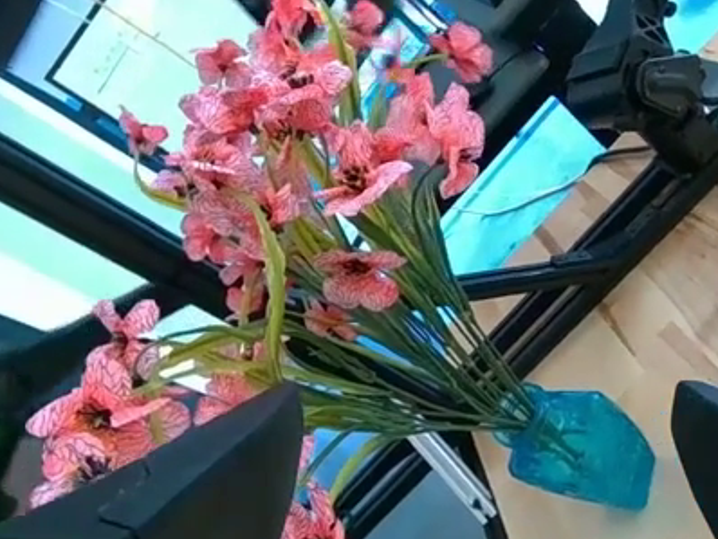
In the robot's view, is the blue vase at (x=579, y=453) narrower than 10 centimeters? Yes
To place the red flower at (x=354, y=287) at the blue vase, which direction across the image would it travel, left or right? Right
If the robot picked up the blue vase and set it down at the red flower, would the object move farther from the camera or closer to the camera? Closer
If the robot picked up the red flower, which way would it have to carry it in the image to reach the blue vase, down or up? Down
